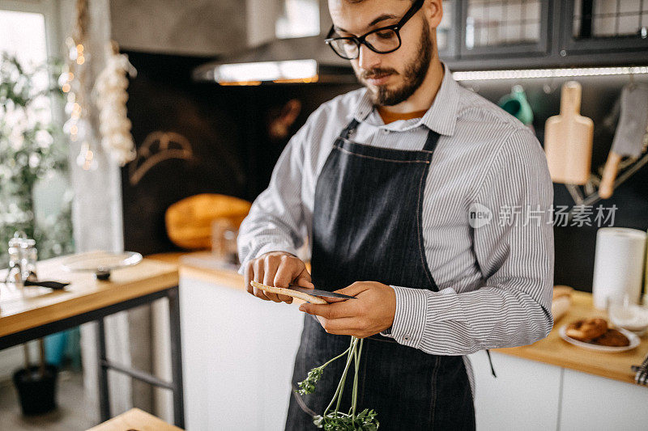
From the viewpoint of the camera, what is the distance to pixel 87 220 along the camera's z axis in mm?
2391

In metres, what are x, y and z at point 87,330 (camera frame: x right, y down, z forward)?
(-1.11, 0.54, 2.48)

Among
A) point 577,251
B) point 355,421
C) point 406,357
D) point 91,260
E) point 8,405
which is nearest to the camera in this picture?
point 355,421

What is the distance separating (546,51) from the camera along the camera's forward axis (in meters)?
1.71

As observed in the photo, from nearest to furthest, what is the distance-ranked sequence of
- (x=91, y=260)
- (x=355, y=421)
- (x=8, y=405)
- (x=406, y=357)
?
(x=355, y=421), (x=406, y=357), (x=91, y=260), (x=8, y=405)

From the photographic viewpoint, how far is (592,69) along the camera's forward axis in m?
1.79

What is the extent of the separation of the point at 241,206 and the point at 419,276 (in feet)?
5.98

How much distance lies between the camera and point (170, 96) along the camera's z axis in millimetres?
2486

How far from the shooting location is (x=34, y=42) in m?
2.66

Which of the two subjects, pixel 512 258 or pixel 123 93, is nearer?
pixel 512 258

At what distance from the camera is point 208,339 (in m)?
2.27

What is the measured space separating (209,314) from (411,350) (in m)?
1.34

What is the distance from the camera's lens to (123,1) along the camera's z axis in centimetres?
224

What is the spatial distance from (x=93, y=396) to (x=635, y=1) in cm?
272

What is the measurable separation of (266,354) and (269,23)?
5.63 feet

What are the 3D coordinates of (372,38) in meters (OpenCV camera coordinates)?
(0.10, -0.36, 1.08)

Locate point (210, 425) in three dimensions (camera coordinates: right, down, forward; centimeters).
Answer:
(-50, 92, 230)

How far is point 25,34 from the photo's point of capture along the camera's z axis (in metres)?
2.63

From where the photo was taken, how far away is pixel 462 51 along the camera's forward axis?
185 centimetres

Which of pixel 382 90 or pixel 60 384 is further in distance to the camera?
pixel 60 384

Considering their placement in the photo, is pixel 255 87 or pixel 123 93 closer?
pixel 123 93

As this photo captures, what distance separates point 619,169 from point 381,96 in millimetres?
1222

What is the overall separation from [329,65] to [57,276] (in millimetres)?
1142
